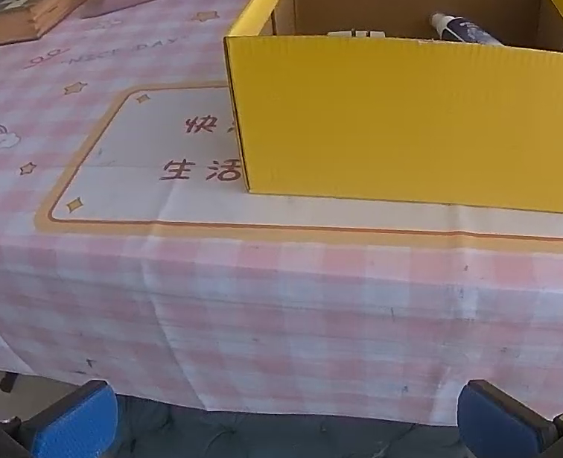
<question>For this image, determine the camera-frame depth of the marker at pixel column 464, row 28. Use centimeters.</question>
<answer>about 40.5 centimeters</answer>
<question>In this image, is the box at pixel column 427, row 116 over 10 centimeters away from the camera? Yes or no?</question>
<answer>yes</answer>
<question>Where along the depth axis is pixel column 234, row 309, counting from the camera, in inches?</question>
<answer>about 14.1 inches</answer>
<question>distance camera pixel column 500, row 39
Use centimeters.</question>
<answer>about 46.8 centimeters</answer>
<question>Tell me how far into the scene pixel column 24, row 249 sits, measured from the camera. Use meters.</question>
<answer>about 0.369 meters</answer>
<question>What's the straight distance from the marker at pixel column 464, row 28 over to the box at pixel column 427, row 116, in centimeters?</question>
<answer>about 14.1 centimeters</answer>
